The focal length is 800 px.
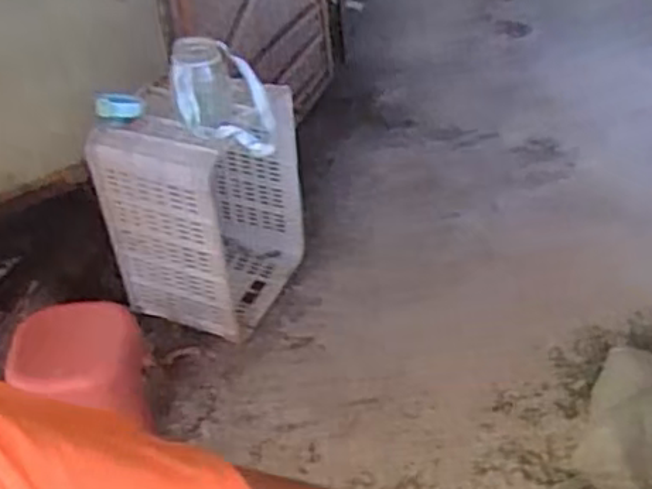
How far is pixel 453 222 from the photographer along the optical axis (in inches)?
84.88

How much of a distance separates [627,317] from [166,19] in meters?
1.256

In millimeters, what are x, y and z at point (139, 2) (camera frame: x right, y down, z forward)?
(-326, -425, 1426)

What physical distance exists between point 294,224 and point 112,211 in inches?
17.79

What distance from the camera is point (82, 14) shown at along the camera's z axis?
1.373 metres

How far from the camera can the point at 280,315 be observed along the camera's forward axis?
1.826 meters

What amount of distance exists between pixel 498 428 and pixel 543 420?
0.100 meters

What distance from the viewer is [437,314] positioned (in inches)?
72.38

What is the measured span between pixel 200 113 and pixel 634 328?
3.751 ft

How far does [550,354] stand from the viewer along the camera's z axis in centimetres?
179.1

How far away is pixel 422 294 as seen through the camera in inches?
74.31

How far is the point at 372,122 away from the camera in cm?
232.6

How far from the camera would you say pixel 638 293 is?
1.970 metres

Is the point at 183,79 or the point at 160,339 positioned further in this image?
the point at 160,339

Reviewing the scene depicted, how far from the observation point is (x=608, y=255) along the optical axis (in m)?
2.073

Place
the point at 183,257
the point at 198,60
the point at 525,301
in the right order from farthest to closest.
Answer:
the point at 525,301, the point at 183,257, the point at 198,60

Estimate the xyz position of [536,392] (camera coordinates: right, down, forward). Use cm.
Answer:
(45.2, 31.8, 170.8)

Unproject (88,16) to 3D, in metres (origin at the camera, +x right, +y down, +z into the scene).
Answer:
(-0.400, -0.385, 1.376)

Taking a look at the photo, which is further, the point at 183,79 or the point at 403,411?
the point at 403,411

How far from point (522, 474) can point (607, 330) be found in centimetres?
48.6

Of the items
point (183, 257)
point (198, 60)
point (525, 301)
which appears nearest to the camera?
point (198, 60)

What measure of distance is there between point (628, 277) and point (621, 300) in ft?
0.288

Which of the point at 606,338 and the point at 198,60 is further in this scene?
the point at 606,338
